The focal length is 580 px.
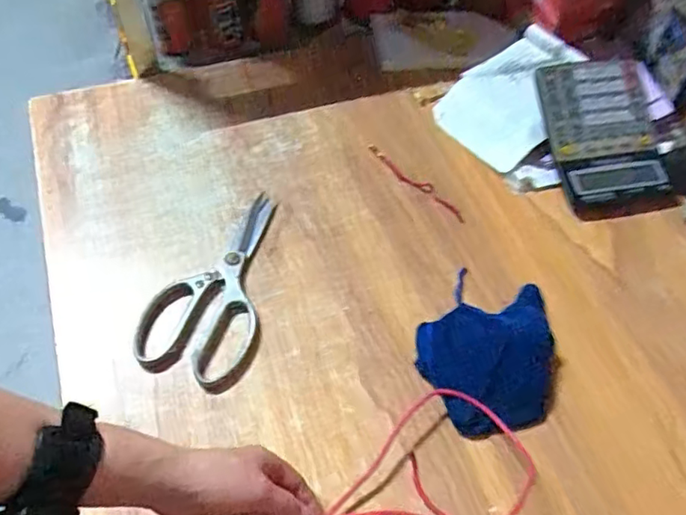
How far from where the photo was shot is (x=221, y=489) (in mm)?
392

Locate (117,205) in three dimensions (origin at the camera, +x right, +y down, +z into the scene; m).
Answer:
(-0.249, -0.058, 0.647)

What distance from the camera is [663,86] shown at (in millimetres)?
755

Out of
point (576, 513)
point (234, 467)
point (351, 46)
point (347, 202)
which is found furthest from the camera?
point (351, 46)

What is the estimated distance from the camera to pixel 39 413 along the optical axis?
354 millimetres

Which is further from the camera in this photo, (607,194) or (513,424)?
(607,194)

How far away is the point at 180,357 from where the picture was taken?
0.540 meters

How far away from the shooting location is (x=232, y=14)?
2.524 ft

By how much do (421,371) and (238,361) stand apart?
17.2cm

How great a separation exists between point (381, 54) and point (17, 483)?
0.641 metres

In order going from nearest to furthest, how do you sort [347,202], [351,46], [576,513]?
[576,513] → [347,202] → [351,46]

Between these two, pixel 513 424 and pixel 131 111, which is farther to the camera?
pixel 131 111

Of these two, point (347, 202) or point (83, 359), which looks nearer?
point (83, 359)

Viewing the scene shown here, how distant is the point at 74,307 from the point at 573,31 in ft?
2.313

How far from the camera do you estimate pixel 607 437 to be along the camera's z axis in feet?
1.741

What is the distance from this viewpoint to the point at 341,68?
0.773 metres

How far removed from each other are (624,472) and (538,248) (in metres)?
0.237

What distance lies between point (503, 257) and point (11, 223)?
1.494 meters

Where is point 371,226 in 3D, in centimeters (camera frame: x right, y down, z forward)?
(3.2, -3.4, 64.4)

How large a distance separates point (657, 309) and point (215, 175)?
1.667ft

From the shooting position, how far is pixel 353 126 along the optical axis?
2.403 ft

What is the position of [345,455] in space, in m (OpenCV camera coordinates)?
(0.002, 0.171, 0.500)

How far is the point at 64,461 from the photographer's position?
354 millimetres
